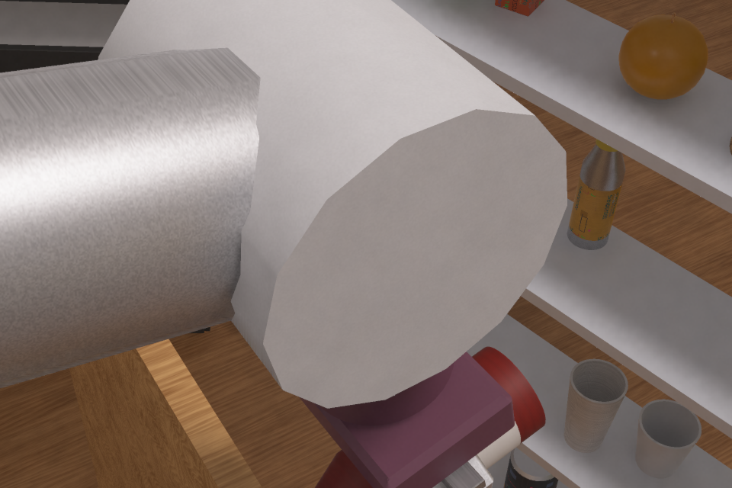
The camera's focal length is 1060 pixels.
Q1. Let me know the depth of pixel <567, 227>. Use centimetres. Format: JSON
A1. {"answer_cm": 127.2}

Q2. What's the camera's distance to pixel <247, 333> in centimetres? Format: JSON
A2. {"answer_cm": 29.5}

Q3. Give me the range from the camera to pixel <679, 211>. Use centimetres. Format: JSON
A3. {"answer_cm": 210.3}

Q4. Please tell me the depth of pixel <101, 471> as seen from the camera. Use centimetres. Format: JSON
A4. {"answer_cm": 100.5}

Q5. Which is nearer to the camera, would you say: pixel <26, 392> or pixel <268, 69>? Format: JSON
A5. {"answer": "pixel <268, 69>"}

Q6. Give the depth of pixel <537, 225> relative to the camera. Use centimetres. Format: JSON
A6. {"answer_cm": 31.7}

